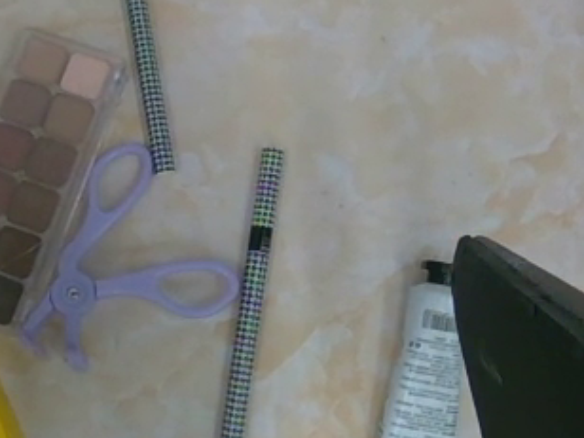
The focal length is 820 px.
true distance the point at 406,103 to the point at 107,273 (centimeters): 15.3
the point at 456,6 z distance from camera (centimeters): 38.1
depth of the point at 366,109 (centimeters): 37.2
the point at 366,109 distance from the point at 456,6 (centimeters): 6.5
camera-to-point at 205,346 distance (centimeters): 35.2
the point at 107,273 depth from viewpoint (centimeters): 35.2
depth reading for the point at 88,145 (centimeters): 35.6
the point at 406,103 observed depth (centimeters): 37.3
